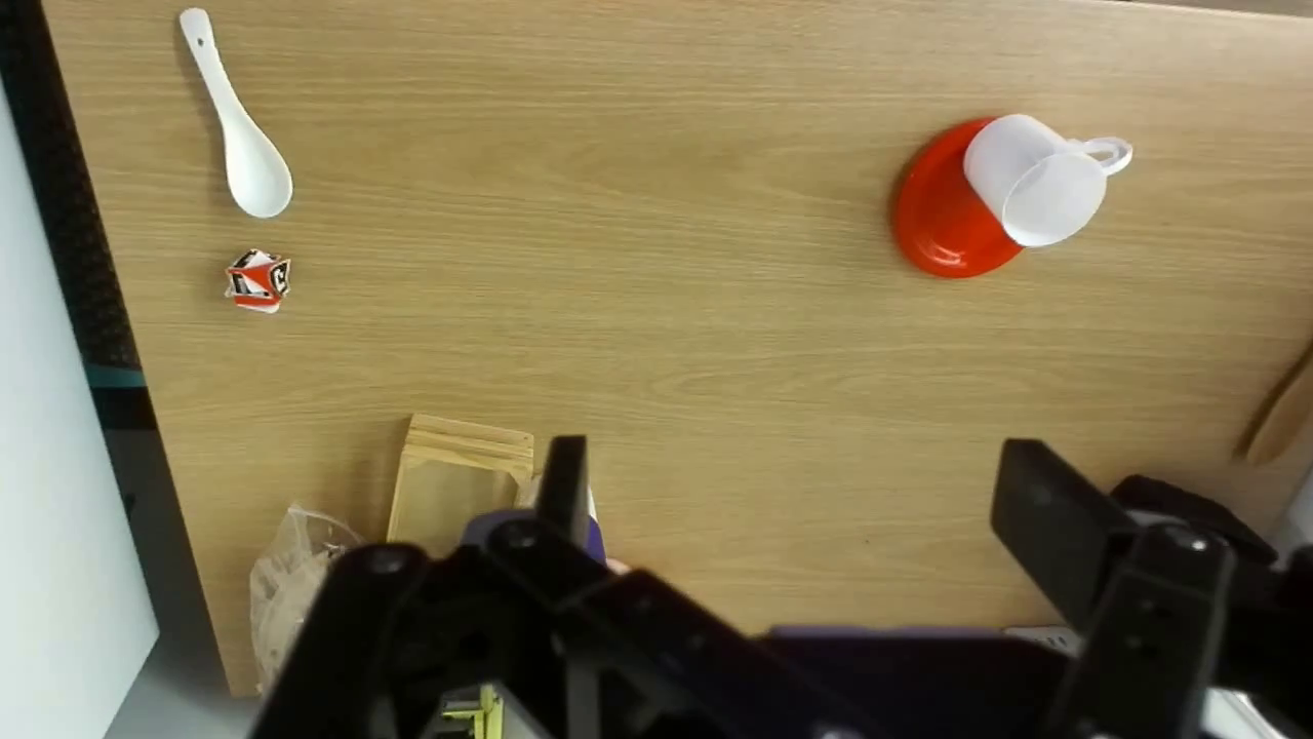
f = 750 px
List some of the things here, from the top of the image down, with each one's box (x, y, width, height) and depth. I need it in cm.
- white spoon: [180, 8, 113, 210], 56.1 cm
- white mug: [964, 114, 168, 133], 55.2 cm
- red saucer: [893, 118, 129, 160], 64.1 cm
- red and white wrapper: [225, 249, 65, 64], 57.7 cm
- clear plastic bag: [249, 504, 114, 187], 69.9 cm

